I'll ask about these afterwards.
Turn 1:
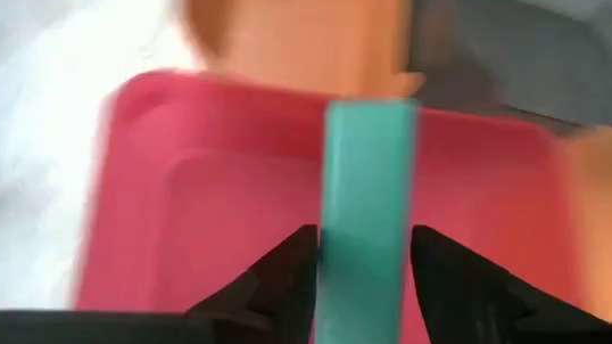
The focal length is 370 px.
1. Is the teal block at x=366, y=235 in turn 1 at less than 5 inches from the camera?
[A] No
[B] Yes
B
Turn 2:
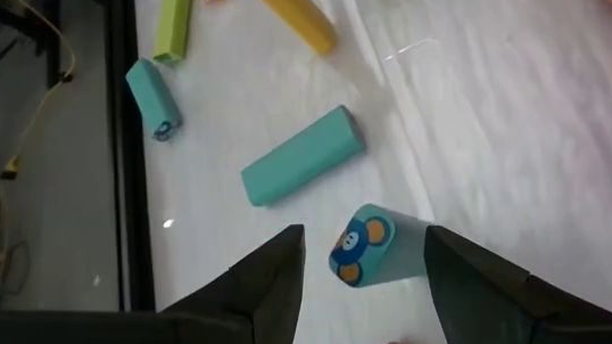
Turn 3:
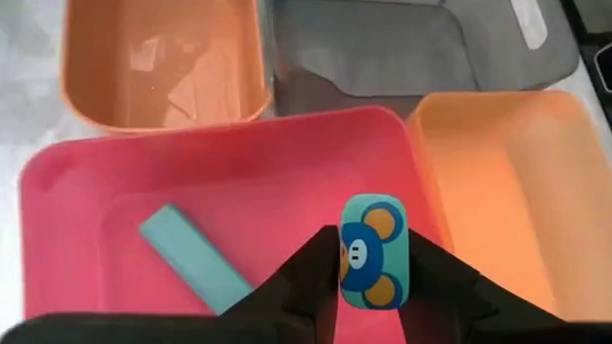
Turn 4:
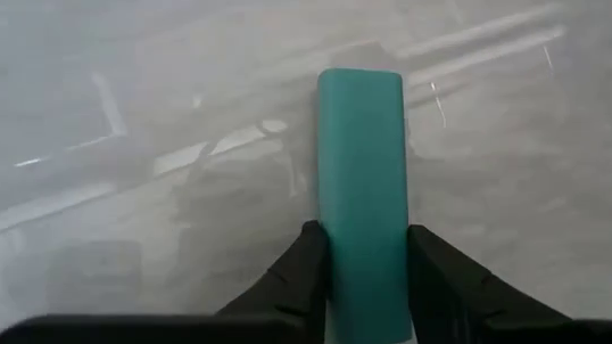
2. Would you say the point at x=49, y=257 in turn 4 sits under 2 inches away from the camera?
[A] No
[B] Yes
A
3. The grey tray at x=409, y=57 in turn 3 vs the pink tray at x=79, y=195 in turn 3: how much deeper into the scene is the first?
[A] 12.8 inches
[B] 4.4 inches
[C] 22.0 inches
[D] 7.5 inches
B
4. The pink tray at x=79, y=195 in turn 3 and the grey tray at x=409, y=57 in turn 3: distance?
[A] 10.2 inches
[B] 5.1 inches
A
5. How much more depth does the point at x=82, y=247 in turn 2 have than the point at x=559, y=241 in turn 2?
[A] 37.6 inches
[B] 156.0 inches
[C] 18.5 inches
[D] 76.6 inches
D
